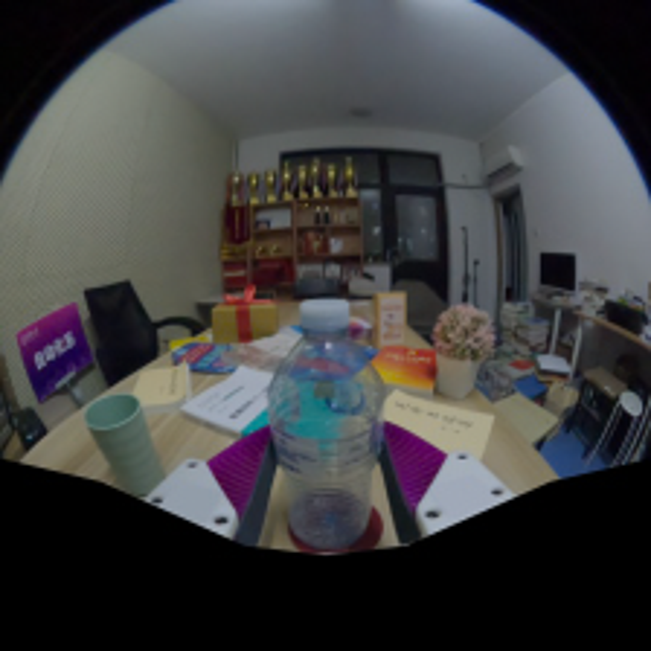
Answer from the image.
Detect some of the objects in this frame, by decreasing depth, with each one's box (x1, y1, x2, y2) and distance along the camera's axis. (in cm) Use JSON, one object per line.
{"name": "black office chair", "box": [294, 276, 340, 299], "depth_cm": 232.8}
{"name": "black office chair", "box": [84, 282, 206, 387], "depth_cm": 116.9}
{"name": "gold gift box", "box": [212, 299, 279, 343], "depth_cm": 73.3}
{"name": "orange book", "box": [372, 346, 436, 389], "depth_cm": 52.8}
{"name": "white booklet", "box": [180, 366, 273, 433], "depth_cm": 41.0}

